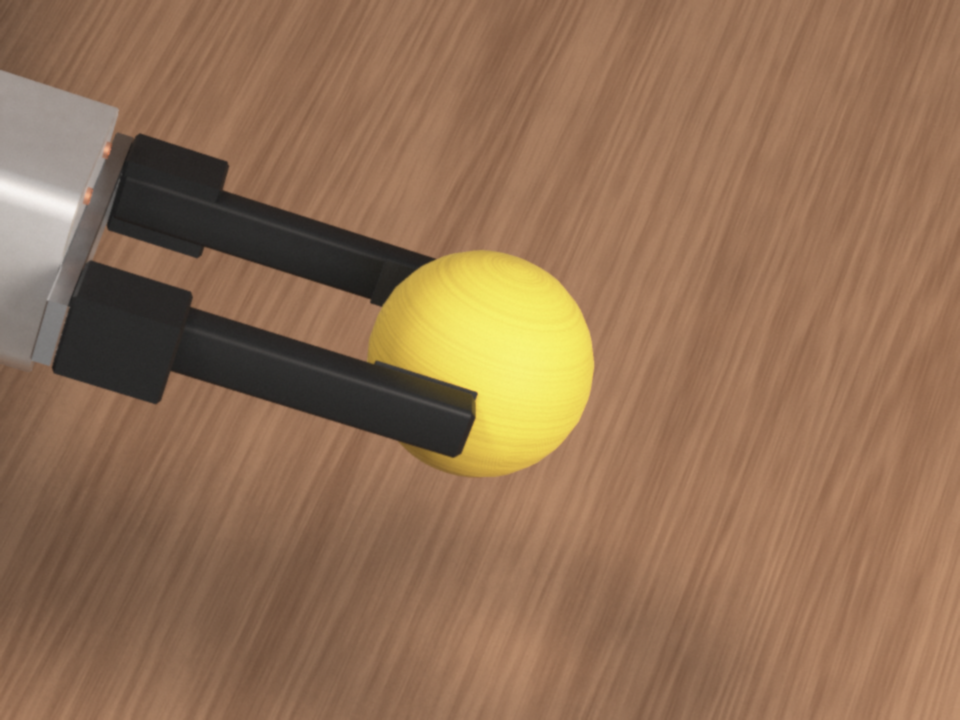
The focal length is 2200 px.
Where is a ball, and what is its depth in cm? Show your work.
Location: (492, 353)
Edge pixels: (443, 256), (525, 467)
Size in pixels = sqrt((525 - 443)^2 + (467 - 256)^2) = 226 px
Physical size ≈ 6.5 cm
Depth = focal length * physical size / size in pixels = 2200 * 6.5 / 226 = 63.3 cm
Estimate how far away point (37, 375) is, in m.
0.971
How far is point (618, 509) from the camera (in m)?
0.935
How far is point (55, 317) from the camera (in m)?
0.575
